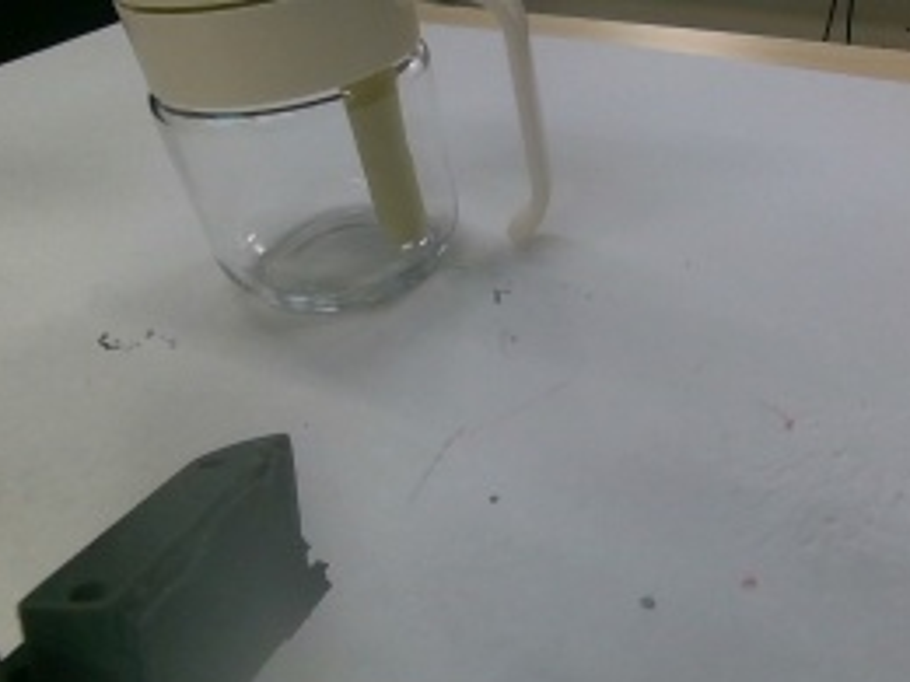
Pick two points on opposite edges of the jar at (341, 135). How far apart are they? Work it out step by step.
True span ≈ 7.8 cm
Edges: (175, 166), (434, 119)
Span in pixels = √((434 − 175)² + (166 − 119)²) = 263 px
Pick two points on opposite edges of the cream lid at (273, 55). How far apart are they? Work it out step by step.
True span ≈ 6.9 cm
Edges: (138, 55), (404, 55)
Span in pixels = 404 − 138 = 266 px
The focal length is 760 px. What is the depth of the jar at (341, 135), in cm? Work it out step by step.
Distance from the camera = focal length × true span ÷ span in pixels = 760 × 7.8 ÷ 263 = 22.5 cm
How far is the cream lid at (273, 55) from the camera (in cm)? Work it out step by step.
Distance from the camera = focal length × true span ÷ span in pixels = 760 × 6.9 ÷ 266 = 19.7 cm
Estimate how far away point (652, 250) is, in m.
0.26
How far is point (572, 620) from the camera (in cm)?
15.9
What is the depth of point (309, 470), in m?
0.20
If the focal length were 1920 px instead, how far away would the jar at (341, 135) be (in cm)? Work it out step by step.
Distance from the camera = focal length × true span ÷ span in pixels = 1920 × 7.8 ÷ 263 = 56.9 cm
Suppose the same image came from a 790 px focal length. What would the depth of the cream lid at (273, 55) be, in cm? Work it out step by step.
Distance from the camera = focal length × true span ÷ span in pixels = 790 × 6.9 ÷ 266 = 20.5 cm
